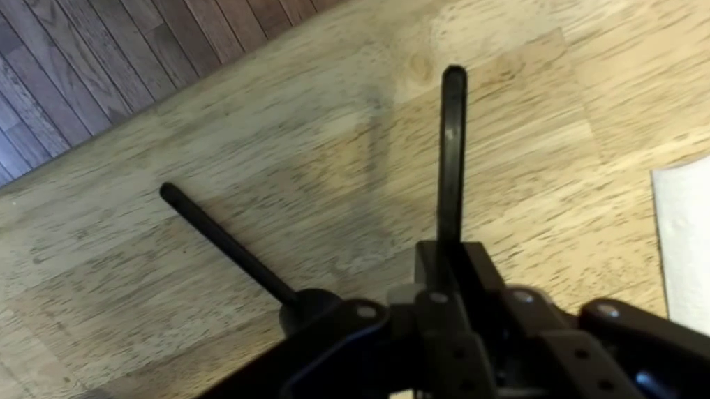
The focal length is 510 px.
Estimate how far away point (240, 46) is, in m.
1.103
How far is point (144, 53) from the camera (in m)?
1.116
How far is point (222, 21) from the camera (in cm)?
108.6
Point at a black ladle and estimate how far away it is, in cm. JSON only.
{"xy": [452, 156], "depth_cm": 16.3}
